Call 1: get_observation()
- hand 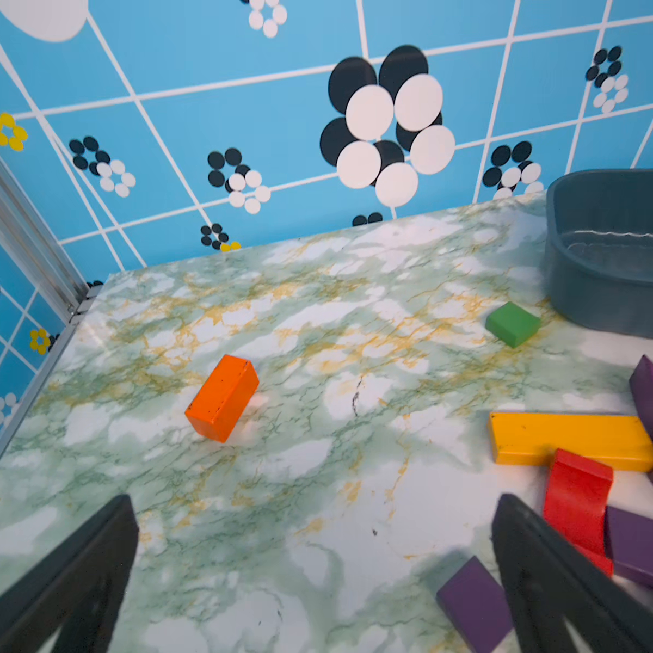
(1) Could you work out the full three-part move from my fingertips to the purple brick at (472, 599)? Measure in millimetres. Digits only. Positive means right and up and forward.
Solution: (+87, -127, +43)
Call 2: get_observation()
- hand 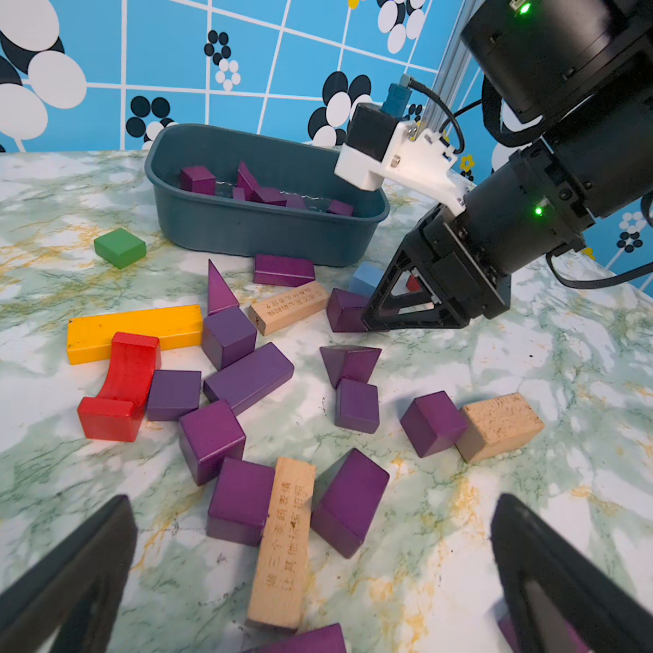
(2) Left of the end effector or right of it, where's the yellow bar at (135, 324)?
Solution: left
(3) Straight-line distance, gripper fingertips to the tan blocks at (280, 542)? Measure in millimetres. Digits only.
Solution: 118
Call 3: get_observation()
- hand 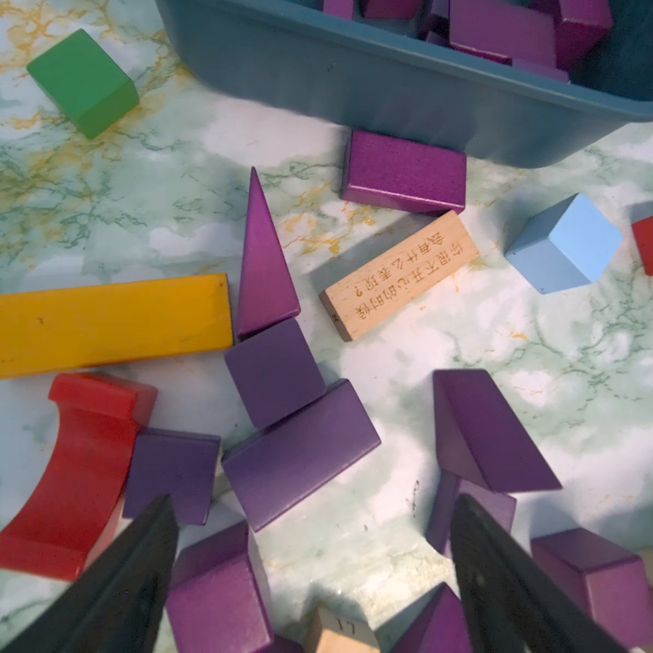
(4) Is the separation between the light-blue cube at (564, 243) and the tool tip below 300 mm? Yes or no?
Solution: yes
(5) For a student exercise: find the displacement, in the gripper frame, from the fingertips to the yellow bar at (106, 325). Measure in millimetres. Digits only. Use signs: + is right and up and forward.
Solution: (-78, +17, +63)
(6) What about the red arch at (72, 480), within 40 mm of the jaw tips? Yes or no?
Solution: no
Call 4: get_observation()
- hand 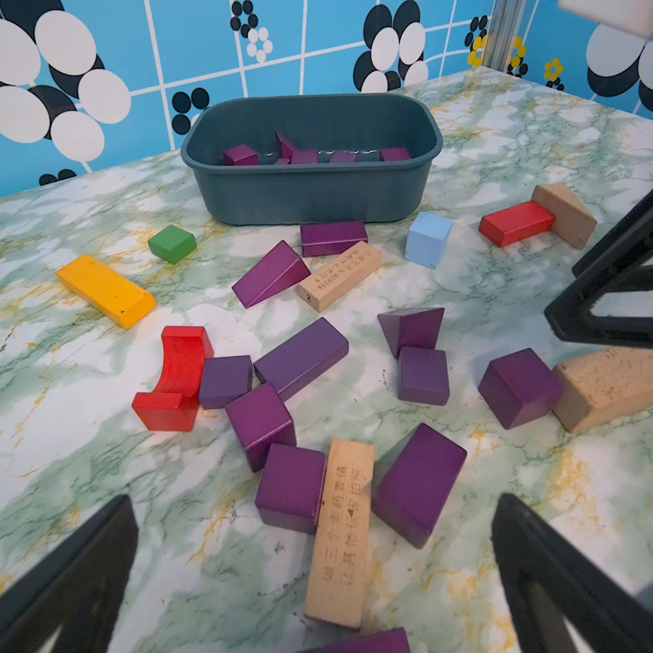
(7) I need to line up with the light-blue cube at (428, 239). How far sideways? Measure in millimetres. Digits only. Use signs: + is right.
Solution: +101
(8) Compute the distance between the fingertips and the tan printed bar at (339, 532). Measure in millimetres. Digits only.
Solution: 98
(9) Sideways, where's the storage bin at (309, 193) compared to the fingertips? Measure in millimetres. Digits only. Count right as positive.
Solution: +3
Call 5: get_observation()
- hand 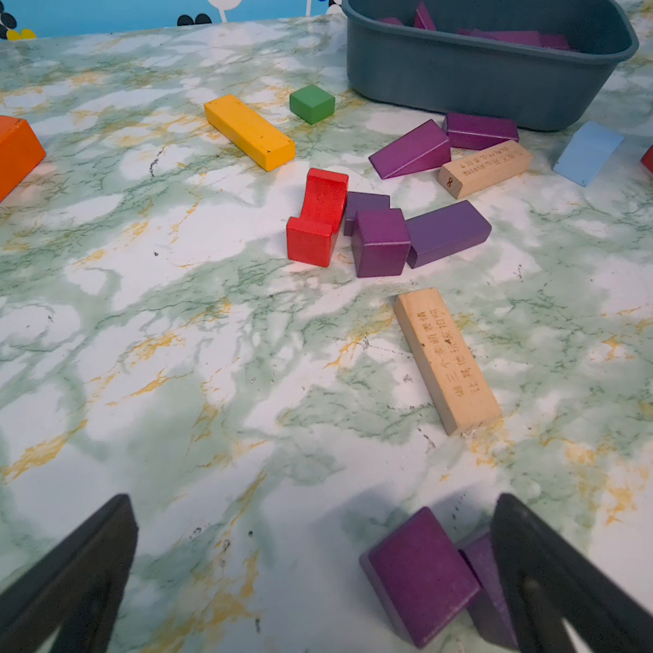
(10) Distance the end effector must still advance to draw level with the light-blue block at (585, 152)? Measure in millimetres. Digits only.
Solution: 241
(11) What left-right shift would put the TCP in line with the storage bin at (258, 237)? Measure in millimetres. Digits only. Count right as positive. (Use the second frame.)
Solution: -46
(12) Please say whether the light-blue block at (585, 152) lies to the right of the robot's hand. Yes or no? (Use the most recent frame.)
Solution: yes
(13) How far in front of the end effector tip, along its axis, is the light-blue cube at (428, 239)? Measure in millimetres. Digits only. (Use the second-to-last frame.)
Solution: 232
